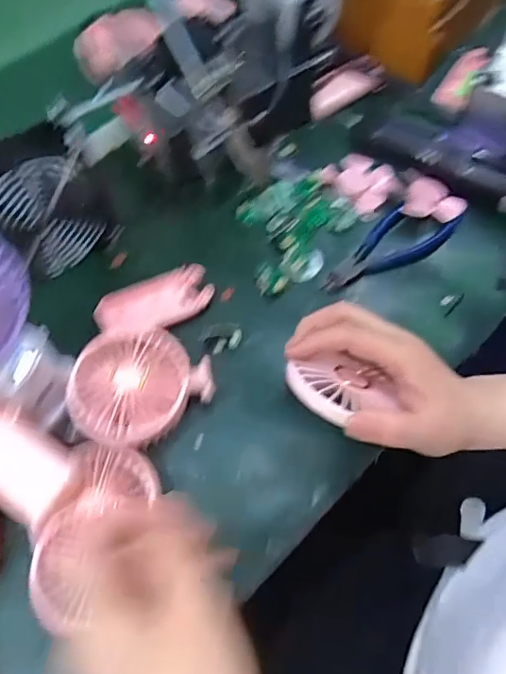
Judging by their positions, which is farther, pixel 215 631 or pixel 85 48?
pixel 85 48

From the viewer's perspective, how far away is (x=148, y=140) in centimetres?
49.9

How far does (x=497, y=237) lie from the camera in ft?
1.680

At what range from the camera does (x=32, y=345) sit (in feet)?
1.243

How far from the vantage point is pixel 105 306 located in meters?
0.463

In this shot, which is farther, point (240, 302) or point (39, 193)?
point (240, 302)

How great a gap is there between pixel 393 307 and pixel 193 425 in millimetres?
202

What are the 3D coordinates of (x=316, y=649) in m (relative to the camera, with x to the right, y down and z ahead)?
(0.058, 0.285, 0.491)

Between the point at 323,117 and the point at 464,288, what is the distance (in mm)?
245

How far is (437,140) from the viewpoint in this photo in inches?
21.50

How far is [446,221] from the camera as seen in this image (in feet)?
1.654

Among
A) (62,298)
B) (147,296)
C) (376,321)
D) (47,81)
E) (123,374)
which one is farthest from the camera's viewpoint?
(47,81)

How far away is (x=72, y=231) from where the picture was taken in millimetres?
475

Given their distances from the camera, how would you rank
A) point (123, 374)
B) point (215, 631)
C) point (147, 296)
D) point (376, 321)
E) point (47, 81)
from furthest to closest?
point (47, 81) > point (147, 296) > point (123, 374) > point (376, 321) > point (215, 631)

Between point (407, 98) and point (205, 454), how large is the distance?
1.456 ft

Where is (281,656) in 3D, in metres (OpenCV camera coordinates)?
(0.026, 0.288, 0.485)

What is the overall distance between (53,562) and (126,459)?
0.269 feet

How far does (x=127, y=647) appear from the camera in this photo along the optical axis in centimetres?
23.6

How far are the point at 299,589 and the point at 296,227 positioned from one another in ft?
1.133

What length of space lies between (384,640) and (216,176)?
466mm

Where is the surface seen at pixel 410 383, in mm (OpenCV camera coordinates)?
(103, 31, 352)

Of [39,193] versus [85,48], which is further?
[85,48]

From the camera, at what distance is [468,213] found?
0.521 metres
